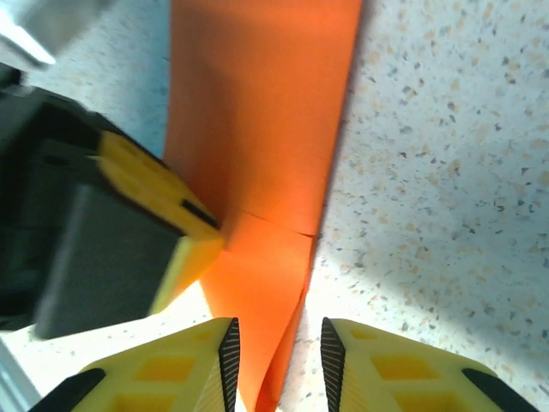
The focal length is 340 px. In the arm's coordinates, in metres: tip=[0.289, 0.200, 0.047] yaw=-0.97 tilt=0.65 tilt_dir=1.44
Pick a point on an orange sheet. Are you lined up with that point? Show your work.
Orange sheet: pixel (260, 66)
Where the gripper would land if lowered vertically: (335, 293)
Error right in the image ≈ -0.031 m
Error up in the image ≈ 0.091 m
Image right, in the arm's axes = (cos(yaw), sin(yaw)) = (cos(-0.97), sin(-0.97)) = (0.565, -0.825)
Image up, in the arm's axes = (-sin(yaw), cos(yaw)) = (0.825, 0.565)
Move = error right * image right + error up * image up = -0.031 * (0.565, -0.825) + 0.091 * (0.825, 0.565) = (0.058, 0.077) m
Target = tip + move = (0.289, 0.200) + (0.058, 0.077) = (0.347, 0.277) m
Length of the move = sqrt(0.058^2 + 0.077^2) = 0.096 m
Lined up (within 0.02 m)? 0.096 >= 0.02, so no
